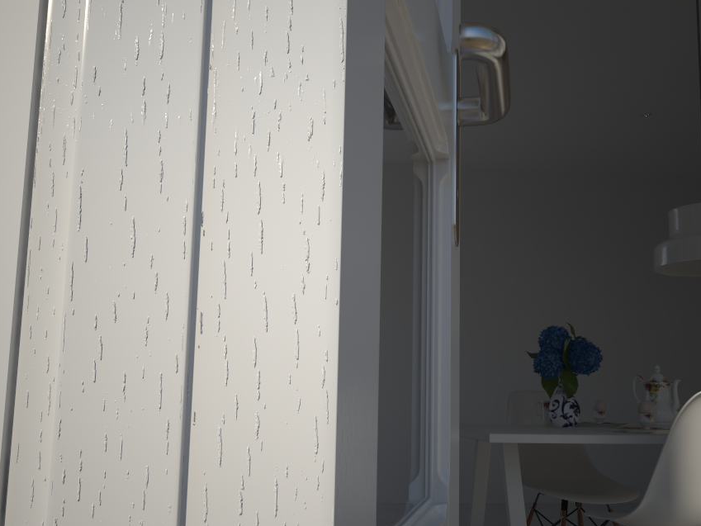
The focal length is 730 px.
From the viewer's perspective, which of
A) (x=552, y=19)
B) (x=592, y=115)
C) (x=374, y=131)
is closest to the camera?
(x=374, y=131)

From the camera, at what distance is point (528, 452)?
3031 mm

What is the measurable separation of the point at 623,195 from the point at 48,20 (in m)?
6.16

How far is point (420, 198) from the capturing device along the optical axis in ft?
2.42

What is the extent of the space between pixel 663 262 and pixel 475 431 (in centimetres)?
101

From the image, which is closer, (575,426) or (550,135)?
(575,426)

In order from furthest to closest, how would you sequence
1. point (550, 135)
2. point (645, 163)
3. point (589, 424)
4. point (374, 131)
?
point (645, 163) → point (550, 135) → point (589, 424) → point (374, 131)

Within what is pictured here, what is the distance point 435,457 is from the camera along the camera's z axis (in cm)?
68

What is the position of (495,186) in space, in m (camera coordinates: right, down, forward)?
(1.15, -0.60, 5.77)

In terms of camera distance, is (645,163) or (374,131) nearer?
(374,131)

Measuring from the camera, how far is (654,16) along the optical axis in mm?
3485

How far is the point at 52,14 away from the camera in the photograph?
0.59ft

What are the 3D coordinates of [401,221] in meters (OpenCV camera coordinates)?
(0.39, -0.32, 5.63)

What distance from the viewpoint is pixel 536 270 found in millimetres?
5688

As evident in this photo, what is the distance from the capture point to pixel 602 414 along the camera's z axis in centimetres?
275

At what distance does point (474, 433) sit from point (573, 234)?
155 inches

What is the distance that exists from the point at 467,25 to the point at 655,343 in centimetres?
562

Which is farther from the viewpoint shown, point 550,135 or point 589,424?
point 550,135

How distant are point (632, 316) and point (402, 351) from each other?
1876mm

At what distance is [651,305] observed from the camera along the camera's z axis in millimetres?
5743

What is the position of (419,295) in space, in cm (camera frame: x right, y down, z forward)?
(7, 3, 72)

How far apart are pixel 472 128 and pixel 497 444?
2331 mm

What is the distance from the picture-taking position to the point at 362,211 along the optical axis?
0.34 meters
